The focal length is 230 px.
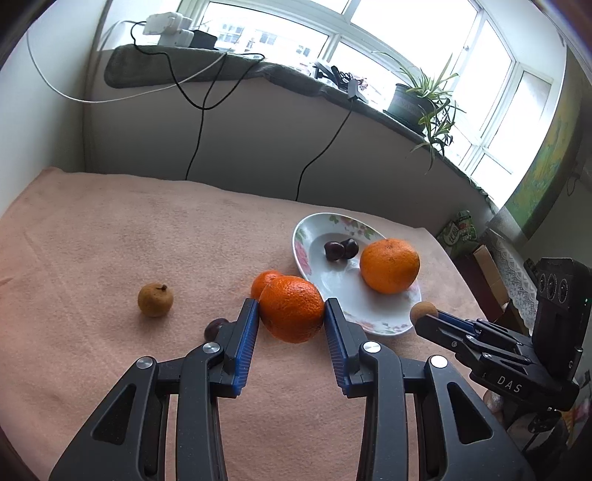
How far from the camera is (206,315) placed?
0.580 ft

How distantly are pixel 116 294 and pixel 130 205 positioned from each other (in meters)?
0.12

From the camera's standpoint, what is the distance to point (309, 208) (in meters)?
0.36

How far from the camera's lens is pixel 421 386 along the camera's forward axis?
62 mm

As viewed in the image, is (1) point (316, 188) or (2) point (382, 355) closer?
(2) point (382, 355)

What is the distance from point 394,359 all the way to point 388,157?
0.54 m

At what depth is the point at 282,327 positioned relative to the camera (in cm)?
10.8

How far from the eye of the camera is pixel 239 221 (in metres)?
0.28

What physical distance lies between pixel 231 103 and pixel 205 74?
7.5cm

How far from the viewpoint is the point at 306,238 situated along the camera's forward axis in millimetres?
263

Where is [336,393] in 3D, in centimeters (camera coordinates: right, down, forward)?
(3.7, 12.4, 16.0)

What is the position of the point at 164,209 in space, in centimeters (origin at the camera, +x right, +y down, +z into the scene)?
(-15.1, -4.3, 23.9)

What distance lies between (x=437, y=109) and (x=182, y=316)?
627 millimetres

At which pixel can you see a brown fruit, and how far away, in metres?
[155, 300], 0.146 metres

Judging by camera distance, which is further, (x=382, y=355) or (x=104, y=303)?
(x=104, y=303)

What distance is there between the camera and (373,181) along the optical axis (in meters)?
0.54

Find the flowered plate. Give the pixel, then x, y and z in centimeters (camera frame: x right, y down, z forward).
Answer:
(335, 283), at (5.0, 4.3, 25.5)

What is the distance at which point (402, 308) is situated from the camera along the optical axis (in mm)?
243

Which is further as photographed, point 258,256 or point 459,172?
point 459,172

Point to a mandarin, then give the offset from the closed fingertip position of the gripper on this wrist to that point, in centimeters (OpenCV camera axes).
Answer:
[292,315], offset (0.1, -0.1, -2.4)
